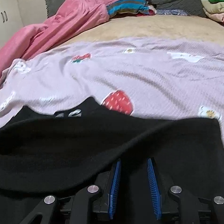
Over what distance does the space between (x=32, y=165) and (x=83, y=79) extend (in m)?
0.197

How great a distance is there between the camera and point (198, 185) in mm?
98

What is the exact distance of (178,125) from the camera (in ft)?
0.453

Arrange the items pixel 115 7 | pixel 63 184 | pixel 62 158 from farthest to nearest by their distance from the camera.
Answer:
pixel 115 7 → pixel 62 158 → pixel 63 184

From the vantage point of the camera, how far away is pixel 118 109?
209mm

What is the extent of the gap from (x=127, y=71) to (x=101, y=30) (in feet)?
2.301

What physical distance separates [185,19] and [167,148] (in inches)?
48.16

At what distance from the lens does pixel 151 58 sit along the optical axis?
314 millimetres

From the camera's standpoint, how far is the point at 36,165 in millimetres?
146

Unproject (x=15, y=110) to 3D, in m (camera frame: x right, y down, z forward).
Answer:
(-0.209, -0.009, 0.258)

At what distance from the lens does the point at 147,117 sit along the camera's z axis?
18.5 cm

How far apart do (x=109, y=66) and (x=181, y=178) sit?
274mm

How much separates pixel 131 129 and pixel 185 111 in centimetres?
8.7

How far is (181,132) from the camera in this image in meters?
0.137

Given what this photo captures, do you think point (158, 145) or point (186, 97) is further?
point (186, 97)

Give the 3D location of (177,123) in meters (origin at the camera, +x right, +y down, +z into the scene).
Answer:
(0.068, 0.011, 0.139)

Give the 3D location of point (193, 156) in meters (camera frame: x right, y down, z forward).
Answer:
(0.079, 0.043, 0.120)

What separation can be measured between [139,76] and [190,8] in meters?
1.665

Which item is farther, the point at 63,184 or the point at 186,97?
the point at 186,97

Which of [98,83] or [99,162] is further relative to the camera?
[98,83]

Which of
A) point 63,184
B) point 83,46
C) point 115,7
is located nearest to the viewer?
point 63,184

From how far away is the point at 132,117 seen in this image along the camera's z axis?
17.3 centimetres

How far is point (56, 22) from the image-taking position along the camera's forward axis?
939mm
